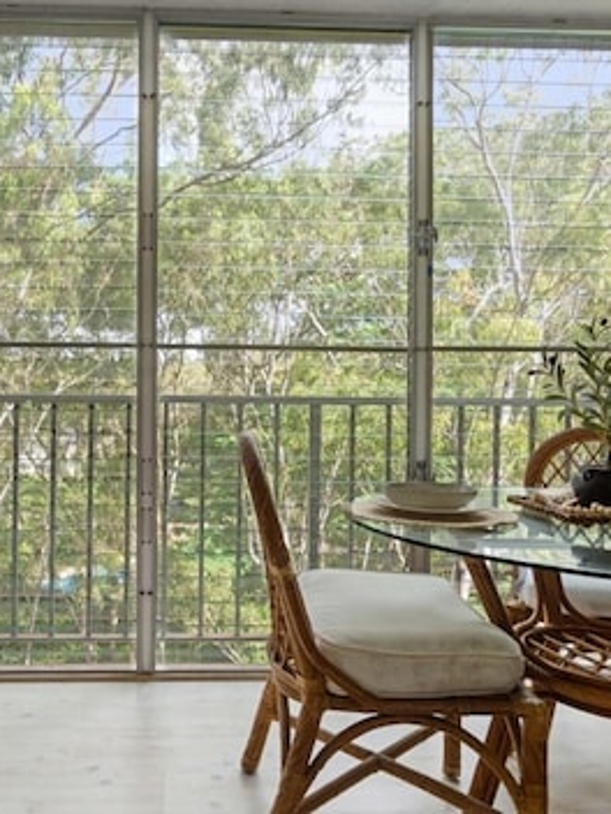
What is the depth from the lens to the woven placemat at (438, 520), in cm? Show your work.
Edges: (348, 506), (518, 519)
True size across the view: about 40.1 cm
Apparent size = sqrt((518 - 348)^2 + (519 - 506)^2) = 170 px
Focal length: about 680 px
Distance = focal length * true size / apparent size = 680 * 40.1 / 170 = 160.4 cm
